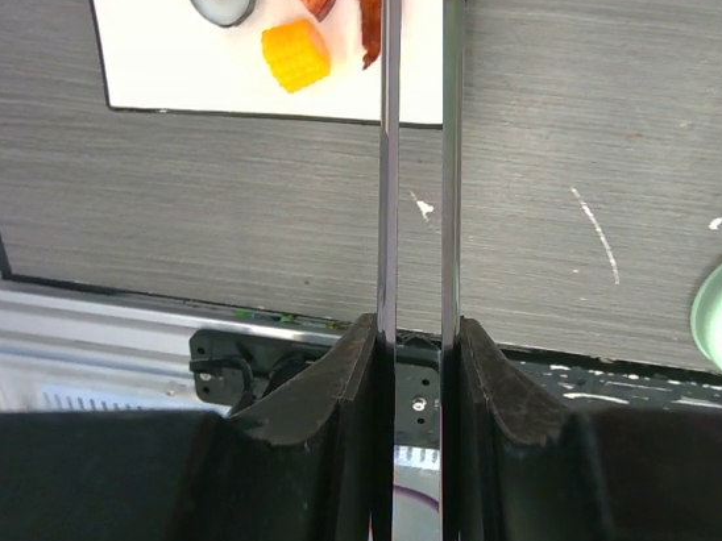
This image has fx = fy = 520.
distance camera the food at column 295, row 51 27.1 centimeters
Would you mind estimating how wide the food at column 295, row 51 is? 3.3 centimeters
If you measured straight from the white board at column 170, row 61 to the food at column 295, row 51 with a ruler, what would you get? 8.7 centimeters
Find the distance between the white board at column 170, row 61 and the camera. 30.1 centimeters
